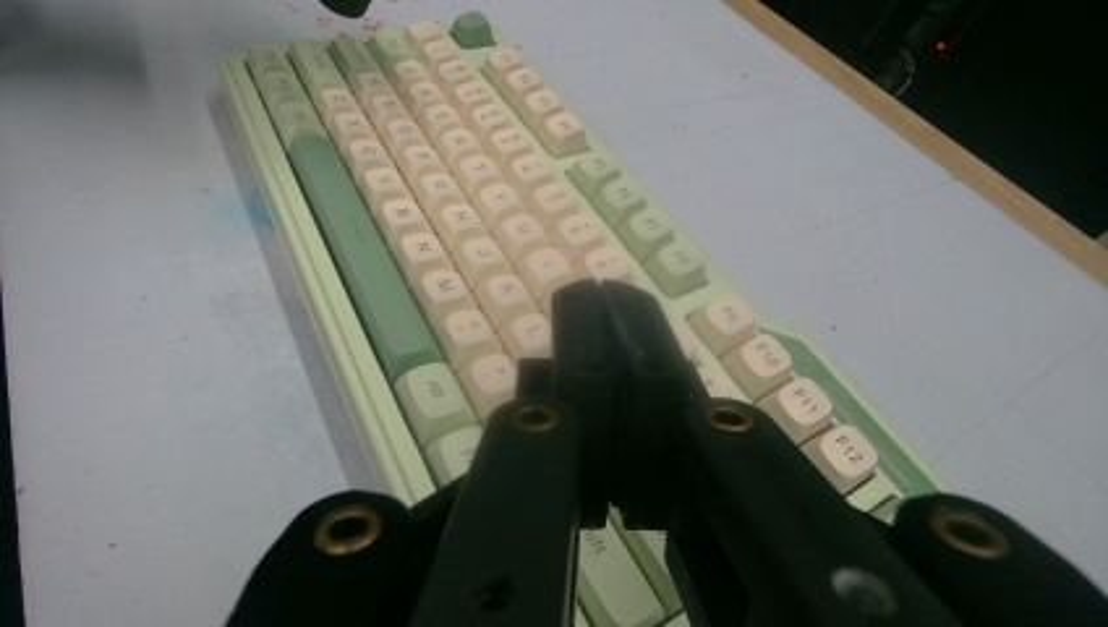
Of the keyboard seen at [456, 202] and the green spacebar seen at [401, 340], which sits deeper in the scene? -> the keyboard
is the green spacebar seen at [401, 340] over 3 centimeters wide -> no
